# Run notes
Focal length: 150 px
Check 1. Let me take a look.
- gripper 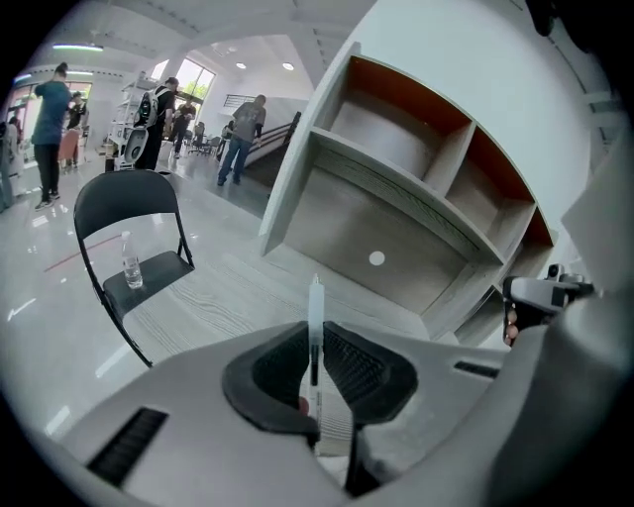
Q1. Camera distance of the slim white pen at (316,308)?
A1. 10.3 cm.

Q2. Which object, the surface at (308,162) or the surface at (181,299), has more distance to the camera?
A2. The surface at (308,162).

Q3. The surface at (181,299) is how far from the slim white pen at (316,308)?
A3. 25.3 cm.

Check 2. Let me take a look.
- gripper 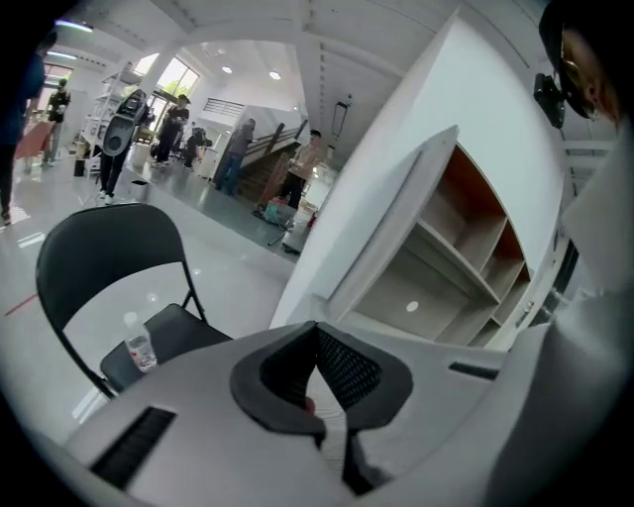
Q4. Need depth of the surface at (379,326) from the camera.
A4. 49.0 cm.

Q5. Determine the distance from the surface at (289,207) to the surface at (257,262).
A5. 123.7 cm.

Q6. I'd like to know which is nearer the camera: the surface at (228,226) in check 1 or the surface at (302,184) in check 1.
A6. The surface at (302,184) in check 1.

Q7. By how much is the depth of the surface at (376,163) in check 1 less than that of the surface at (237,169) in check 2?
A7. 254.8 cm.

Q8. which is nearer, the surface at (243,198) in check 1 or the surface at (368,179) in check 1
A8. The surface at (368,179) in check 1.

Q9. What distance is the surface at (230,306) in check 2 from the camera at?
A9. 108.3 cm.

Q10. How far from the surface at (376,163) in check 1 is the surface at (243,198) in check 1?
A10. 225.7 cm.

